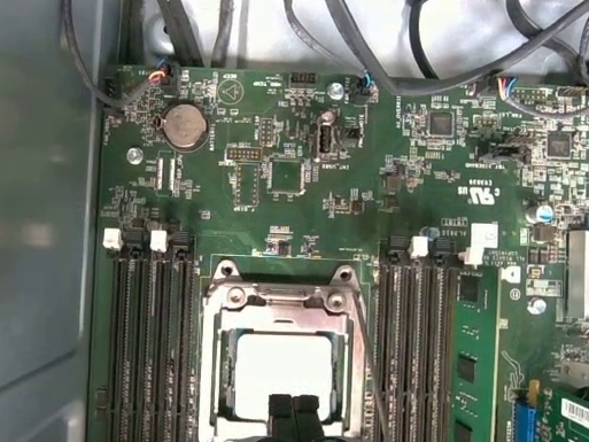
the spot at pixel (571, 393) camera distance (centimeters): 19.1
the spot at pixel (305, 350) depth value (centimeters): 20.5
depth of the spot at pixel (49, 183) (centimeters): 16.9
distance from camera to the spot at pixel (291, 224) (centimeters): 21.6
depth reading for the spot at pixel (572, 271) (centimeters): 21.9
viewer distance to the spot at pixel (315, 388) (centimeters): 20.4
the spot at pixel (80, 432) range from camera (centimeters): 20.1
